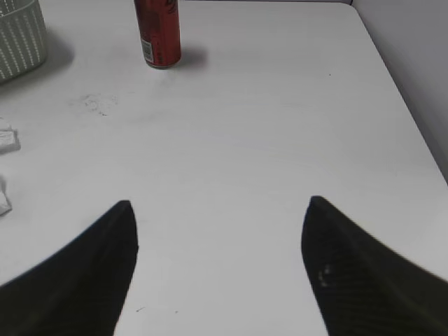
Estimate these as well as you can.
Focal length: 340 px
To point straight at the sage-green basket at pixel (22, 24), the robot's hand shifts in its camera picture up.
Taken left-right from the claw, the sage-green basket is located 24.3 centimetres to the left.
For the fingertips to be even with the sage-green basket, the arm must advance 36.9 centimetres.
